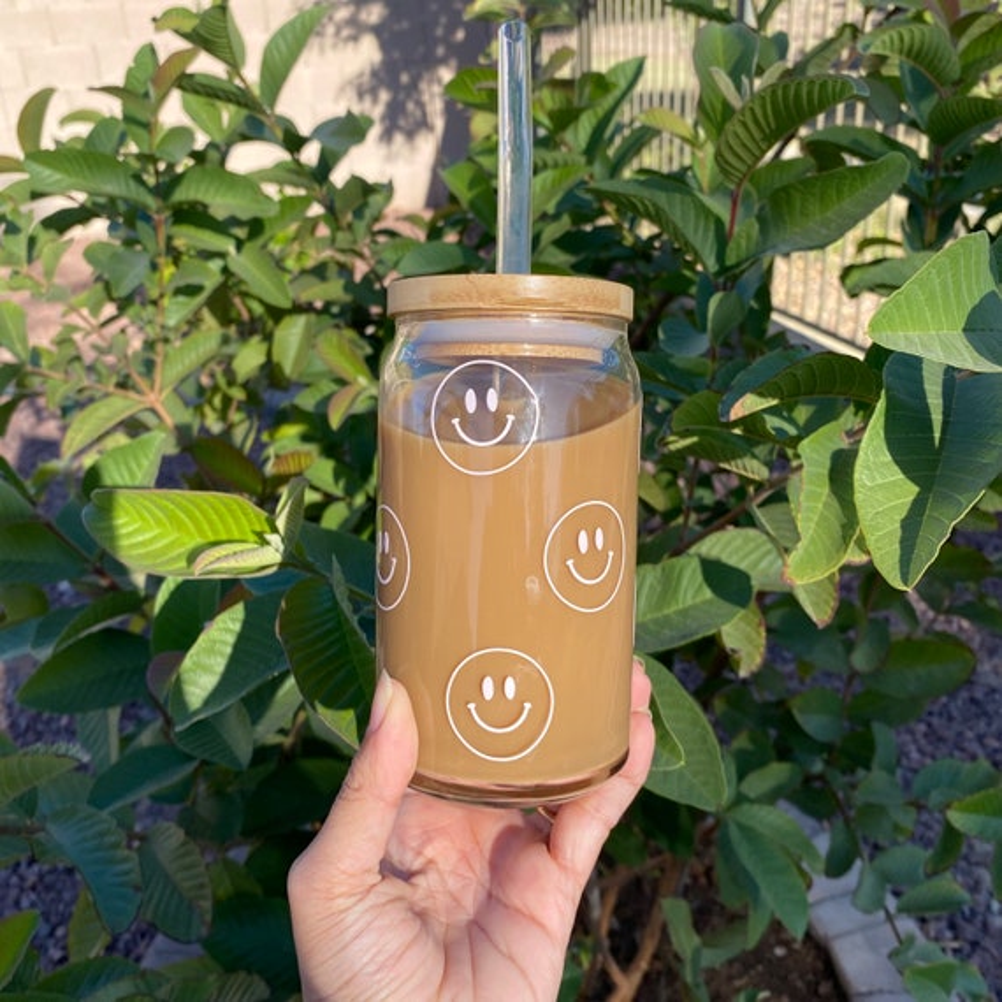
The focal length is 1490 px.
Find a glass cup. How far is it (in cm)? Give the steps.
Location: (508, 528)
Endpoints: (503, 275), (514, 802)
Apparent span = √((514 - 503)² + (802 - 275)²) = 527 px
Real span ≈ 15.0 cm
Distance from the camera = focal length × real span / apparent span = 1490 × 15.0 / 527 = 42.4 cm
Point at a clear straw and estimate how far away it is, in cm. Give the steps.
Location: (514, 150)
Endpoints: (514, 21), (515, 273)
Apparent span = √((515 - 514)² + (273 - 21)²) = 252 px
Real span ≈ 7.3 cm
Distance from the camera = focal length × real span / apparent span = 1490 × 7.3 / 252 = 43.2 cm
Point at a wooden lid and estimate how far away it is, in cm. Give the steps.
Location: (510, 296)
Endpoints: (389, 294), (631, 297)
Apparent span = √((631 - 389)² + (297 - 294)²) = 242 px
Real span ≈ 6.7 cm
Distance from the camera = focal length × real span / apparent span = 1490 × 6.7 / 242 = 41.3 cm
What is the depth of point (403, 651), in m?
0.435
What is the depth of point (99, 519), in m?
0.420
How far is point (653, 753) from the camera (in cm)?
48.7
